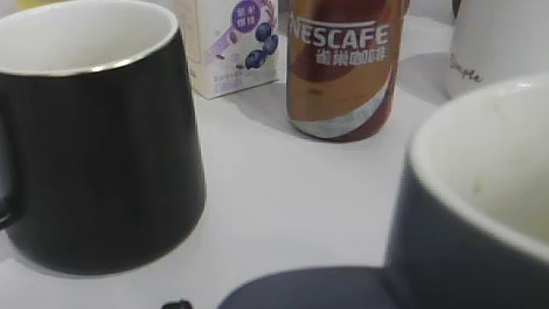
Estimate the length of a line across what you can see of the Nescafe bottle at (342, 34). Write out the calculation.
True size ~ 5.4 cm
Edges: (288, 32), (399, 37)
Size in the image = sqrt((399 - 288)**2 + (37 - 32)**2) = 111 px
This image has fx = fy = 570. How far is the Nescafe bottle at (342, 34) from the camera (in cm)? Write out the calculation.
Distance from the camera = focal length * true size / size in the image = 570 * 5.4 / 111 = 27.7 cm
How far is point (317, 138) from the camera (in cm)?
31.4
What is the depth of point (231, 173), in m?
0.289
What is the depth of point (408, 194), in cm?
8.9
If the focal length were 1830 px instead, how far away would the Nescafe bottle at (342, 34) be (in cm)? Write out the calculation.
Distance from the camera = focal length * true size / size in the image = 1830 * 5.4 / 111 = 89.0 cm
